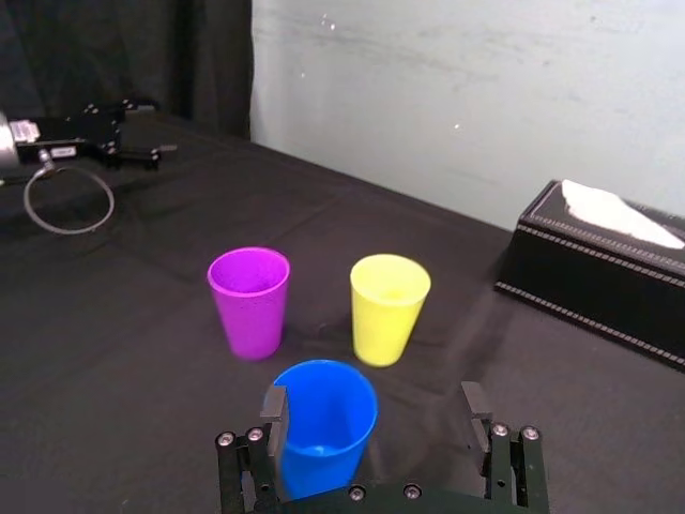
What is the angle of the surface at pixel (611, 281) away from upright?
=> 1°
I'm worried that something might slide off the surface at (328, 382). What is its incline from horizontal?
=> 83°
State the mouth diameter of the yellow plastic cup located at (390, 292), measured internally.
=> 58 millimetres
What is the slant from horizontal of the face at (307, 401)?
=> 85°
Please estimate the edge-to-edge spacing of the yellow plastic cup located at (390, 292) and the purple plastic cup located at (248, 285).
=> 49 millimetres
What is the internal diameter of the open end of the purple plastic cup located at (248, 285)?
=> 59 millimetres
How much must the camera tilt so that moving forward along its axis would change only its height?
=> 56°
